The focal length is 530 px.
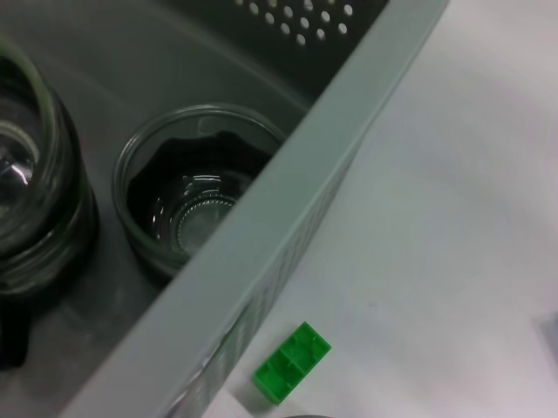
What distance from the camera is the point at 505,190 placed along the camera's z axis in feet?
0.935

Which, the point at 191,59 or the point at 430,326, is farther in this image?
the point at 191,59

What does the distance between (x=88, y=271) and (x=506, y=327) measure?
0.192 m

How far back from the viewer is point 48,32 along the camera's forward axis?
0.295 meters

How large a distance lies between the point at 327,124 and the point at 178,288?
0.039m

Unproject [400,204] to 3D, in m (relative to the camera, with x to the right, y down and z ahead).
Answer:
(0.066, -0.004, 0.274)

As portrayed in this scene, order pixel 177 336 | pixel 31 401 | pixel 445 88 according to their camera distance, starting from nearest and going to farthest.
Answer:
1. pixel 177 336
2. pixel 31 401
3. pixel 445 88

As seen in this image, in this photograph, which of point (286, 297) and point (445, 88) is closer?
point (286, 297)

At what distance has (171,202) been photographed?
244 millimetres

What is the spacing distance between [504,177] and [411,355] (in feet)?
0.381

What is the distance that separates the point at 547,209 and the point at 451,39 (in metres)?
0.123

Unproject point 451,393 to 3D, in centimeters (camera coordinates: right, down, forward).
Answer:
(7.7, 7.8, 23.2)

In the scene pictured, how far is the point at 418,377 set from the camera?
233mm

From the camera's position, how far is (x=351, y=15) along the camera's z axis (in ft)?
0.797

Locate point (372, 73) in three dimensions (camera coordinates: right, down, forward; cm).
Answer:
(1.9, -2.6, 10.0)

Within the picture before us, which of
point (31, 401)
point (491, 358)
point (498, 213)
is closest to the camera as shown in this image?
point (31, 401)

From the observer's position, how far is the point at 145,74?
0.290 meters

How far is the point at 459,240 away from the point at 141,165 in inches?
6.22

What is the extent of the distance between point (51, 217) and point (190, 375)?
126mm

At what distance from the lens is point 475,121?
0.305 m

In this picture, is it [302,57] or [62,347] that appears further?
[302,57]

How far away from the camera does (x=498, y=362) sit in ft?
0.788

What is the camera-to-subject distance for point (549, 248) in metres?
0.271
